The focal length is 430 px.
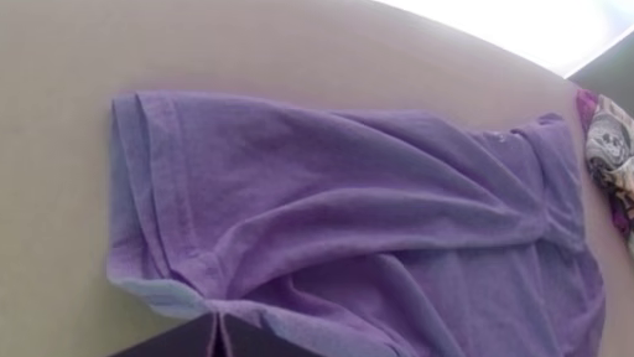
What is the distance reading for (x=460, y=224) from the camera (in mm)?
364

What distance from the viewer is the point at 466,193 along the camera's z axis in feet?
1.25

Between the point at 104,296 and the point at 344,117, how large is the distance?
0.744 ft

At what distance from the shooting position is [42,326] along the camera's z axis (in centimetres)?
19.1

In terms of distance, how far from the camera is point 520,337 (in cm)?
37.6

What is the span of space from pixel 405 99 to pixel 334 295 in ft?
0.74

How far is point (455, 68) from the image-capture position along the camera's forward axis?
501 mm

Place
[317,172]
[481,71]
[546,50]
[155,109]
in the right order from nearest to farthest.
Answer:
[155,109], [317,172], [481,71], [546,50]

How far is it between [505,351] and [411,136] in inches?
8.68

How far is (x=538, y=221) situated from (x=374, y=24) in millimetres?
279

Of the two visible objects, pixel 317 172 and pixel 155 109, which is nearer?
pixel 155 109

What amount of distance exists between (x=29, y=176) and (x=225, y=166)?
12.7cm

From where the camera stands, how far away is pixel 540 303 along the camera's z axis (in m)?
0.40

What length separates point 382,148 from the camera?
0.34m

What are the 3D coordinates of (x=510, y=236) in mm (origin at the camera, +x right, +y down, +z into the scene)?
(202, 53, 406)

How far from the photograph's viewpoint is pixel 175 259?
9.12 inches

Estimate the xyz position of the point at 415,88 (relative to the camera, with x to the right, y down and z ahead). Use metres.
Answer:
(0.106, -0.094, 0.438)

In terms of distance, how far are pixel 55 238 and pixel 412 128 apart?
299mm

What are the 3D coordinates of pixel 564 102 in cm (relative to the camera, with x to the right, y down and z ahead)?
(46.1, -14.4, 68.3)

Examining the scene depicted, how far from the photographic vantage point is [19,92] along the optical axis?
0.23 metres

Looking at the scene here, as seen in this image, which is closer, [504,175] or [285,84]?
[285,84]

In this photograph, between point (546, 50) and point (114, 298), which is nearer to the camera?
point (114, 298)

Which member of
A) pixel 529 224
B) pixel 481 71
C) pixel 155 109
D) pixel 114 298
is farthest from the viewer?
pixel 481 71
